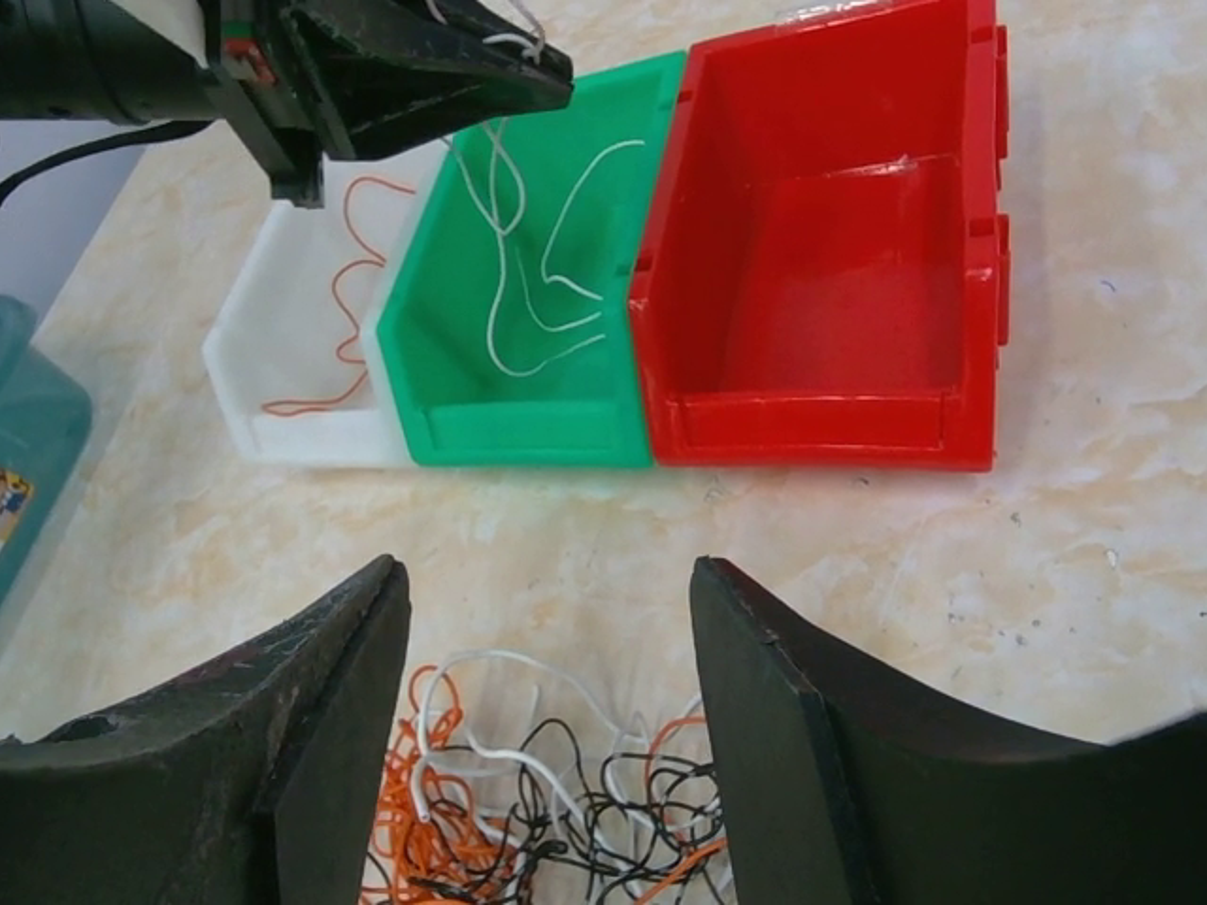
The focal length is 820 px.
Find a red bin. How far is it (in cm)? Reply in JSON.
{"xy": [821, 263], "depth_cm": 36.4}
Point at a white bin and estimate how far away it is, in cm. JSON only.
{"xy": [281, 329], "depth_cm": 44.8}
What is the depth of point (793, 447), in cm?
29.3
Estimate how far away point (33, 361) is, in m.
0.542
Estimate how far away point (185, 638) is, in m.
0.441
